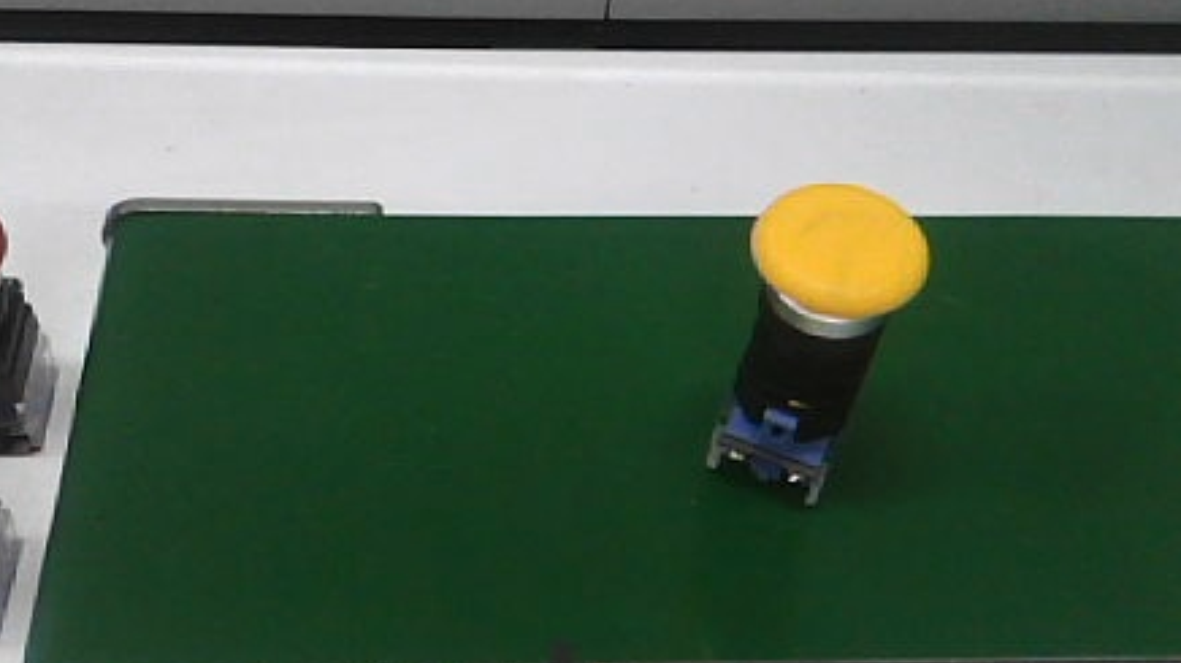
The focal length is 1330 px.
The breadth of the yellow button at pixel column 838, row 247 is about 3.7 cm.
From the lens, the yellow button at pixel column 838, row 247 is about 28.7 cm away.
